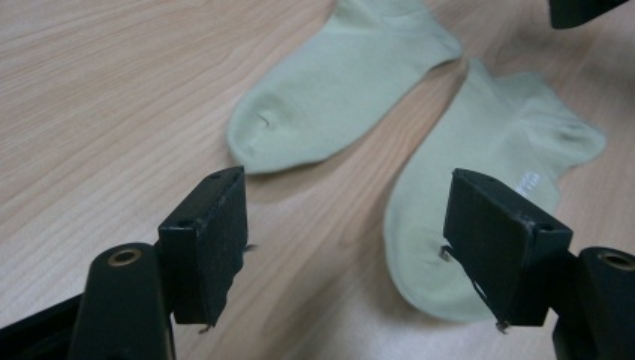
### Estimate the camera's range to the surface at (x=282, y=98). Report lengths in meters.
0.179

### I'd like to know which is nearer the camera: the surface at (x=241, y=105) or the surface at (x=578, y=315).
surface at (x=578, y=315)

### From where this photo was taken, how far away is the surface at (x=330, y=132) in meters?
0.181

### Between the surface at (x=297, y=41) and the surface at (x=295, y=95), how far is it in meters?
0.060

